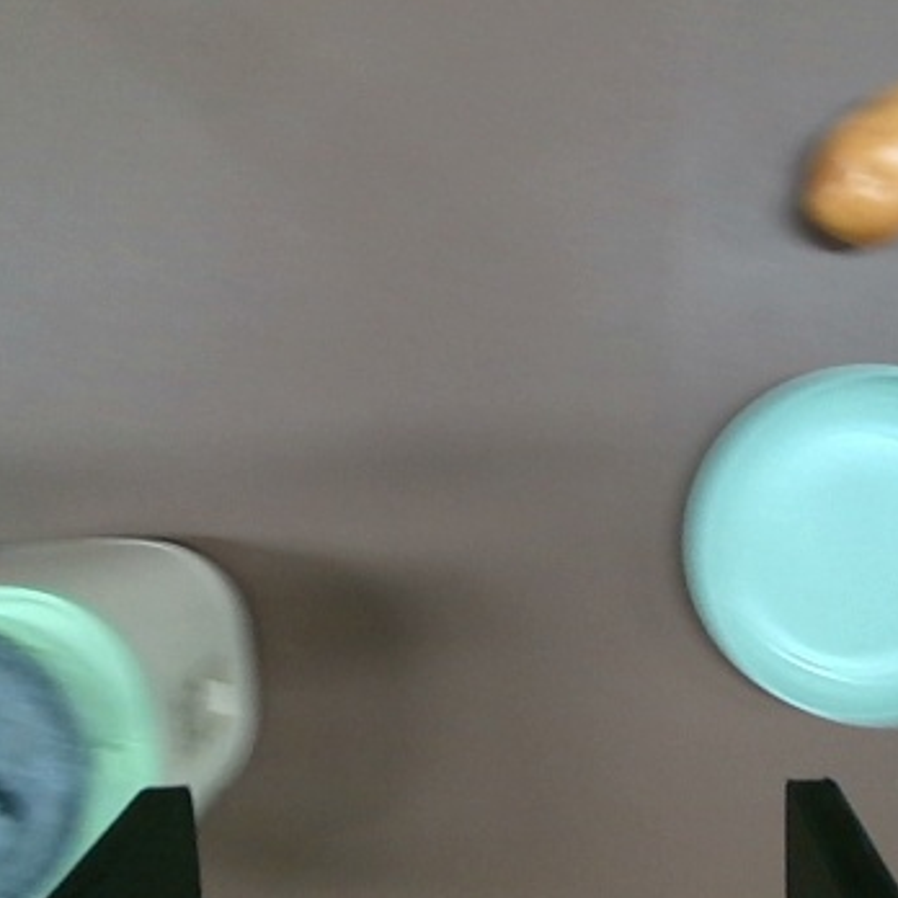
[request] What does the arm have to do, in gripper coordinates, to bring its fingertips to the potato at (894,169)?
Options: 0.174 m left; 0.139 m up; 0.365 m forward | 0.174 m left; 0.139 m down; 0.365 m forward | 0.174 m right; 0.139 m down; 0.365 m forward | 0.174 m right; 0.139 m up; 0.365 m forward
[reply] 0.174 m right; 0.139 m up; 0.365 m forward
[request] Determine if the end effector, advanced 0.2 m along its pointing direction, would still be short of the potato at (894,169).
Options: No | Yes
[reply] Yes
